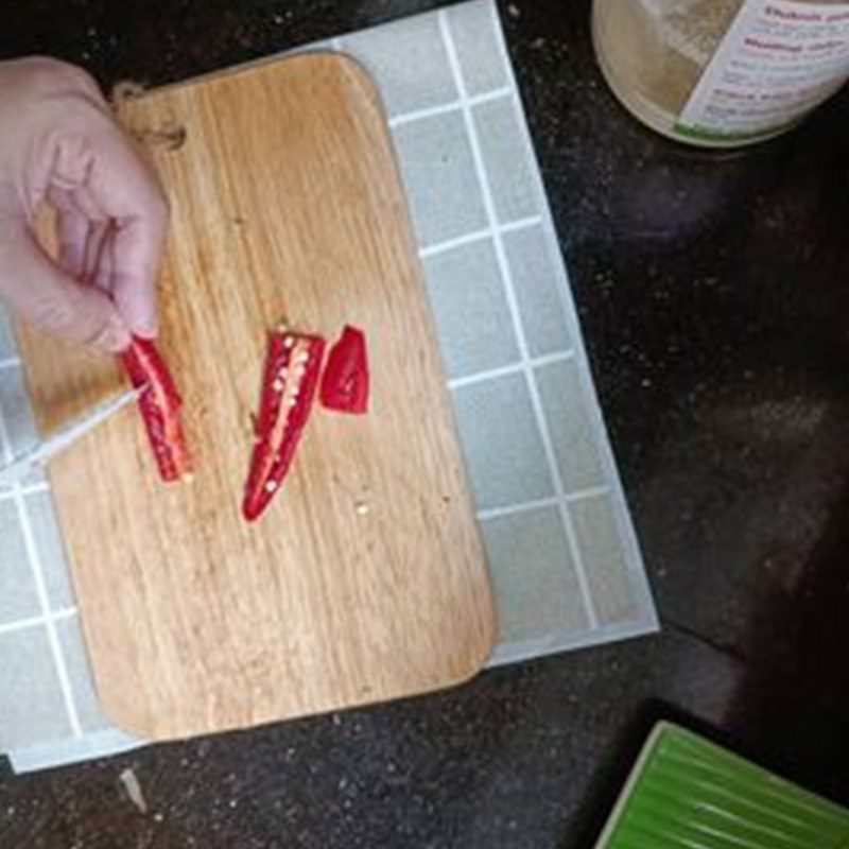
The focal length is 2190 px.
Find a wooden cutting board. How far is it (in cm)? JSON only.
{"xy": [348, 484], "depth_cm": 96.7}
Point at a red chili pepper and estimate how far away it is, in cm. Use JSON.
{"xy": [282, 414], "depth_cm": 96.1}
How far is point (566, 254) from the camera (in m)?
0.986
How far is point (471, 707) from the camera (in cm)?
99.9
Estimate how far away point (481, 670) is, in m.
0.989
